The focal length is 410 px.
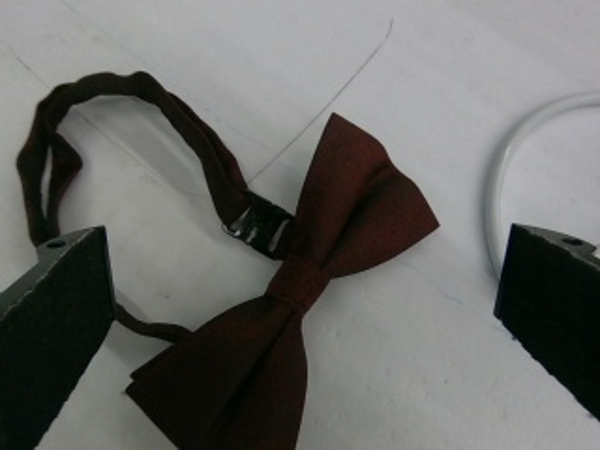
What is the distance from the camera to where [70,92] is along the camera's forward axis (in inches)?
6.17

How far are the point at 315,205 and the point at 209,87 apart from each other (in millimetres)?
78

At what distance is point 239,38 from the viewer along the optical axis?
18.4 centimetres

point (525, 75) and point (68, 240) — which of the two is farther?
point (525, 75)

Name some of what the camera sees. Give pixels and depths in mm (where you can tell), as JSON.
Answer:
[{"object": "looped strap", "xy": [115, 92], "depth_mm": 163}, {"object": "dark red bow tie", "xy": [351, 212]}]

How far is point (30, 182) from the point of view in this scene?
14.5 cm

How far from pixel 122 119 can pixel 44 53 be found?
0.05 meters

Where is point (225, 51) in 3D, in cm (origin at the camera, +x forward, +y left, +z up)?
(18.0, 3.4, 7.8)

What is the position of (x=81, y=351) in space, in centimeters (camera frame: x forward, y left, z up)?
(7.6, 4.3, -2.5)

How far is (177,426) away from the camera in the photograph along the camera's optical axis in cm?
11.7

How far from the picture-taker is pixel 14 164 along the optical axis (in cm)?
15.1

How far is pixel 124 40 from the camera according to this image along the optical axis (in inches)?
6.88

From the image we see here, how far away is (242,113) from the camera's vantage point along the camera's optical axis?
0.17m

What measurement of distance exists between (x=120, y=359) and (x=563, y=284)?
0.13 meters

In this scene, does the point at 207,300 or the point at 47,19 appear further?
the point at 47,19

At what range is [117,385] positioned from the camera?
0.13m

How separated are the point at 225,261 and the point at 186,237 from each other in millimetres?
18

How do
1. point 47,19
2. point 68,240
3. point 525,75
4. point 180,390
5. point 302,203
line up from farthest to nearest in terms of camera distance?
point 525,75 > point 47,19 > point 302,203 > point 180,390 > point 68,240
